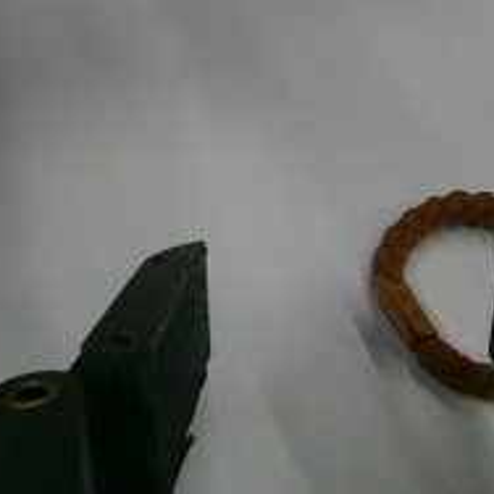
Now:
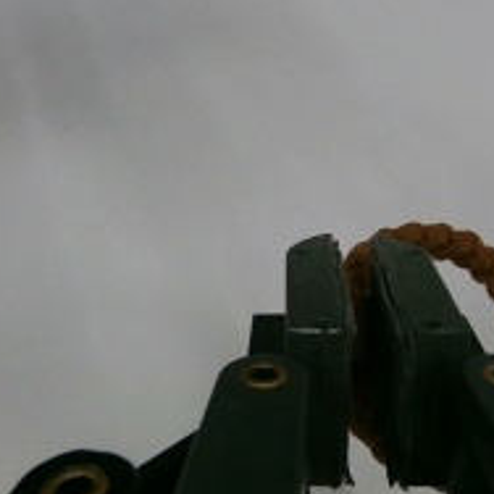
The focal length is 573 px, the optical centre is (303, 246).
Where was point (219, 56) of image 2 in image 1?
[392, 15]
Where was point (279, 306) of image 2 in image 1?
out of view
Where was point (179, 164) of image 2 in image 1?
[364, 144]
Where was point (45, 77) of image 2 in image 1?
[189, 38]
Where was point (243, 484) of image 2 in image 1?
on the gripper
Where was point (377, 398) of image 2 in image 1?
on the gripper
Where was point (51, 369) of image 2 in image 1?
[236, 406]
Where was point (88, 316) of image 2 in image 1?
[275, 337]
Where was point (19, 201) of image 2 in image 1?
[174, 185]
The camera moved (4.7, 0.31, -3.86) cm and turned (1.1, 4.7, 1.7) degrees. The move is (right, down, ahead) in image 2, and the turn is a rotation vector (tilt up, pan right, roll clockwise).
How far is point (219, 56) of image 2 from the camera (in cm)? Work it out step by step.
Match in image 1: (392, 15)
Lens distortion: small
Without the rotation = (392, 15) rotated by (-1.1, -4.7, -1.7) degrees = (337, 28)
Parallax in x = 337 − 219 = 118 px
Pixels from centre = 337 − 303 = 34 px
Depth = (focal length × move right − pixels from centre × move ahead) / parallax = (573 × 4.7 − 34 × (-3.86)) / 118 = (2693.1 − (-131.24)) / 118 = 2824.34 / 118 = 23.9 cm
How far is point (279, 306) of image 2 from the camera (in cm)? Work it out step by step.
Match in image 1: out of view, so can't triangulate
Estimated depth ≈ 17.1 cm
